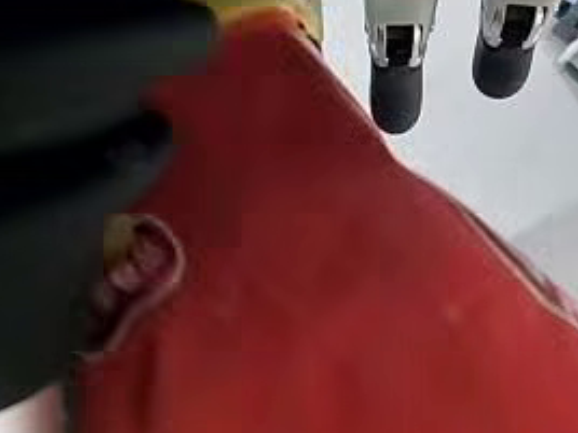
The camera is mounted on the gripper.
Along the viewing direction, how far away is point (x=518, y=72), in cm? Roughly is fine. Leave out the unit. 16
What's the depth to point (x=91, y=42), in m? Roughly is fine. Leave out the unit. 0.06
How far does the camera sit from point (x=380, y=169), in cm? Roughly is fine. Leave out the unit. 10
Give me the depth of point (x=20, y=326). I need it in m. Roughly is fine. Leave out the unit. 0.08
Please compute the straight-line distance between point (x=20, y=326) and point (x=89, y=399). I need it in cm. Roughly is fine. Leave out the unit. 3
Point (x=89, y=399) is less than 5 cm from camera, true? No
